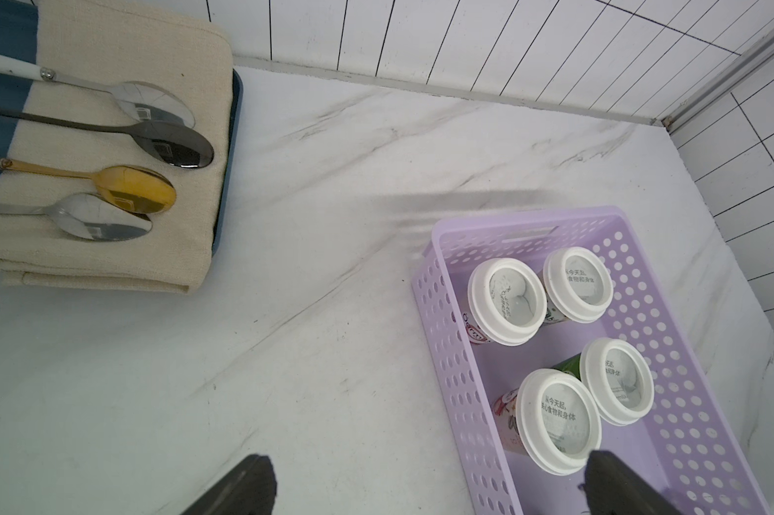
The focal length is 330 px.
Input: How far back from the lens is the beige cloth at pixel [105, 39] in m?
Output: 0.278
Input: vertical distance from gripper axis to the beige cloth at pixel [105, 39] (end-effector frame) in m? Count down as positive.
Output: -0.129
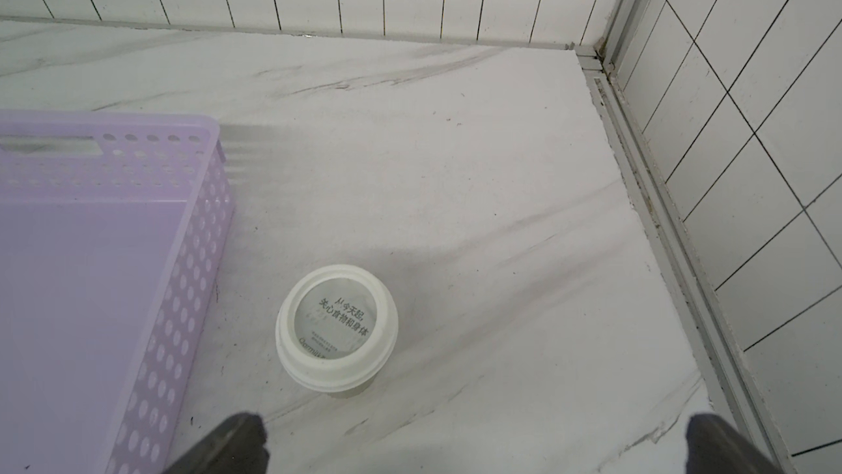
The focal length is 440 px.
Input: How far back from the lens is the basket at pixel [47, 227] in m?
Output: 0.348
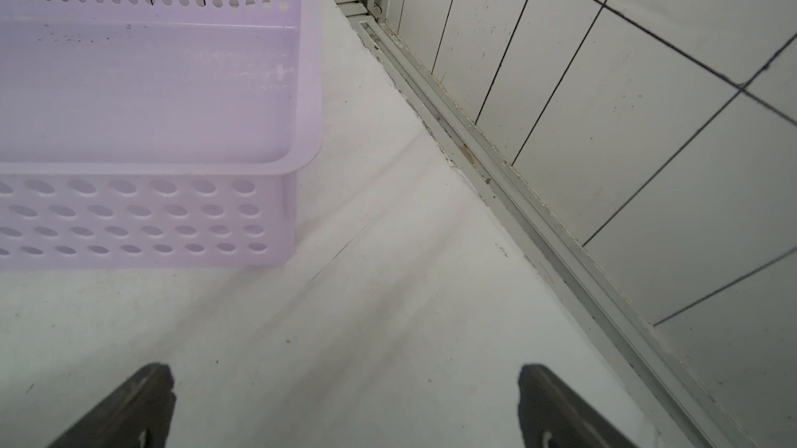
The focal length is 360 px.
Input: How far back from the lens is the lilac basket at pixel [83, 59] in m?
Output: 0.298
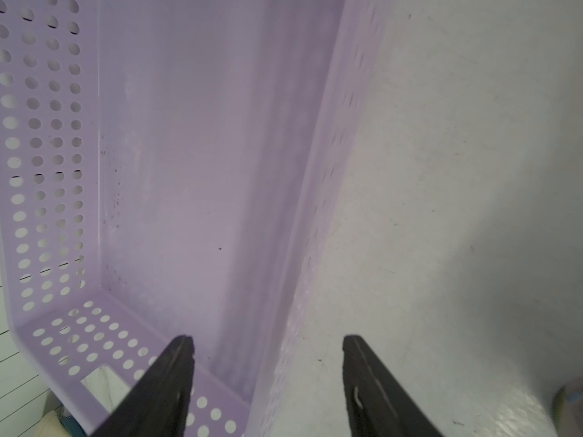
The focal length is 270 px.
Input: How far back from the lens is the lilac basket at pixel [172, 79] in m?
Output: 0.194
